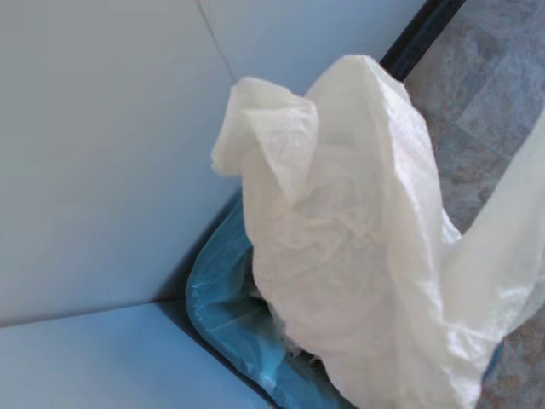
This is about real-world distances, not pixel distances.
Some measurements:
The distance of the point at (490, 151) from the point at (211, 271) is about 27 in.
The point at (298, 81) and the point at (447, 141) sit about 22 in from each other.
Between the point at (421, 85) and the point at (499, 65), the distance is 7 in.
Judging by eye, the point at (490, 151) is 42 in from the camera.
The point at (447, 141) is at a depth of 42 in.
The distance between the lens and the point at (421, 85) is 43 in.
